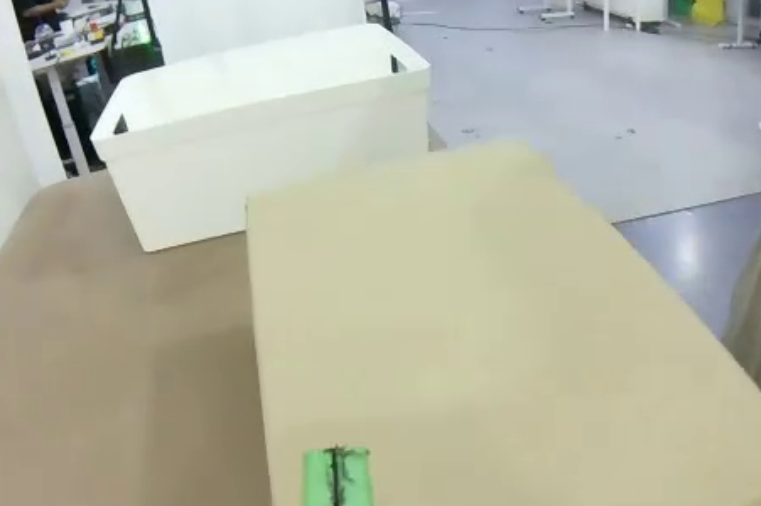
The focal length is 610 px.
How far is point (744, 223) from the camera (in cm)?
212.9
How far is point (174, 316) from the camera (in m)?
0.549
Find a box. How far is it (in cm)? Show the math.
Position in the image: (198, 134)
Edges: (110, 170), (427, 94)
Span in pixels = sqrt((427 - 110)^2 + (170 - 94)^2) = 326 px
Actual span: about 32.9 cm
Distance = focal length * actual span / span in pixels = 610 * 32.9 / 326 = 61.6 cm
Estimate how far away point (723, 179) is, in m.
2.403
